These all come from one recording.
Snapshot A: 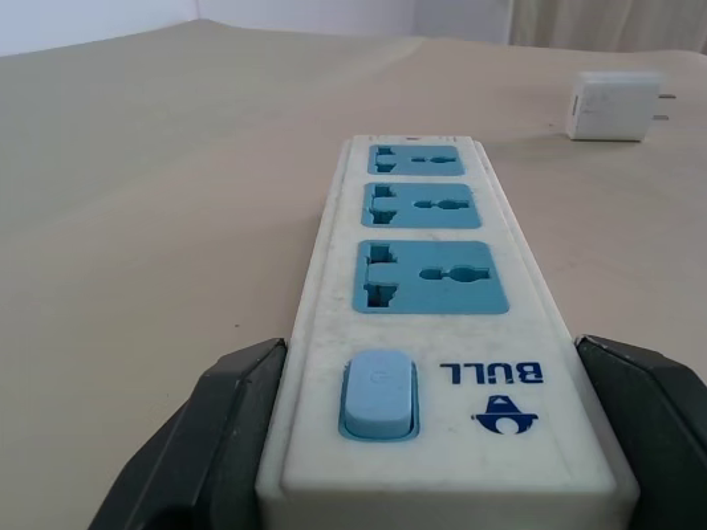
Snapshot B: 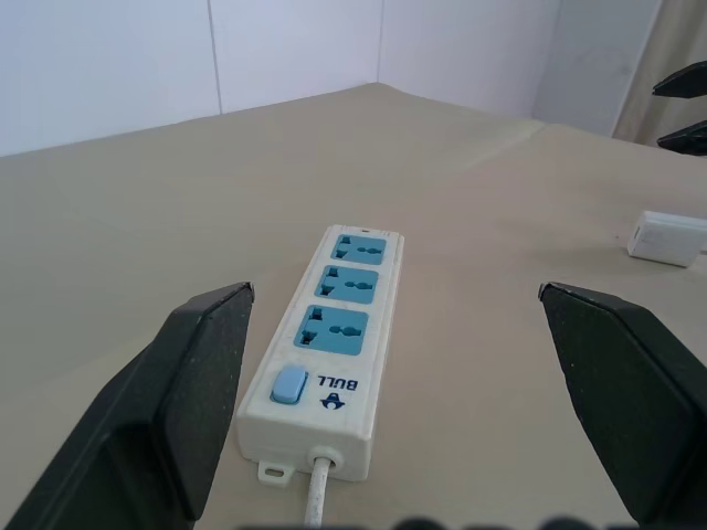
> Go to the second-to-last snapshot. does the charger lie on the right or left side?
right
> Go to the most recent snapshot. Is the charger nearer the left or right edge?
right
